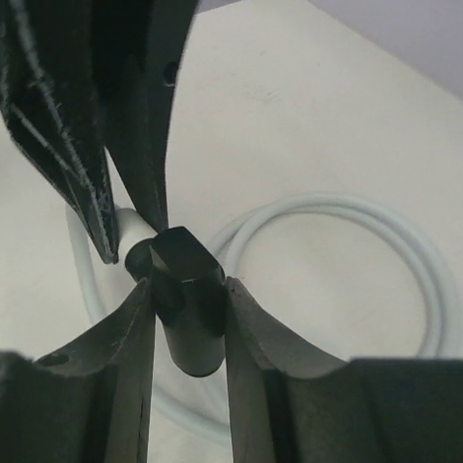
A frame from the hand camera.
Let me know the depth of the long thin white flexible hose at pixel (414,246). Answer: 40.0 cm
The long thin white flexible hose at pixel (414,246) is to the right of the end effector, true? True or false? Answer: True
